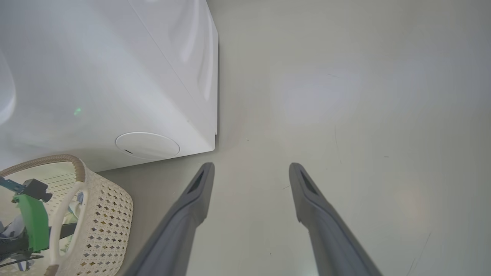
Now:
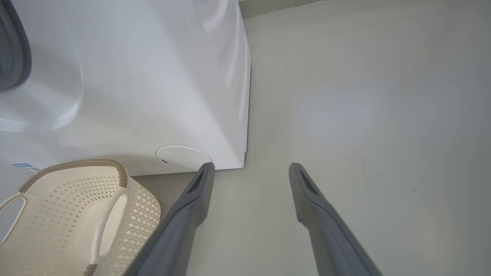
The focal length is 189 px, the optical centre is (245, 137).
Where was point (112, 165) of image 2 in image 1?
[68, 160]
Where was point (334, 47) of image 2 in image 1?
[302, 18]
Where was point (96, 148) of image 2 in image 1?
[50, 144]
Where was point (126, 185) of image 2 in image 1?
[83, 179]
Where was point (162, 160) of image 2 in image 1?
[125, 150]
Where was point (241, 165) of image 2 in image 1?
[211, 148]
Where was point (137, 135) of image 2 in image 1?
[89, 125]
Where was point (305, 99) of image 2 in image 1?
[276, 75]
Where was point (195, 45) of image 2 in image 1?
[132, 13]
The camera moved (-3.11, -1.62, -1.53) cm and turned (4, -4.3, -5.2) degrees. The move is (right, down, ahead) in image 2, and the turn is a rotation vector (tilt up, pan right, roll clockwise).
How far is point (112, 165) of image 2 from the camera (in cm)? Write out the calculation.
Same point in image 1: (68, 160)
Lens distortion: too large to triangulate
Depth by eye ≈ 32.9 cm
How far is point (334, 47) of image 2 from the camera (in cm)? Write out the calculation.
Same point in image 1: (302, 18)
Lens distortion: small
Corrected for the turn = (302, 18) rotated by (-4, 4.3, 5.2) degrees = (325, 39)
Parallax in x = 325 − 334 = -9 px, too small to triangulate
Depth by eye ≈ 55.7 cm
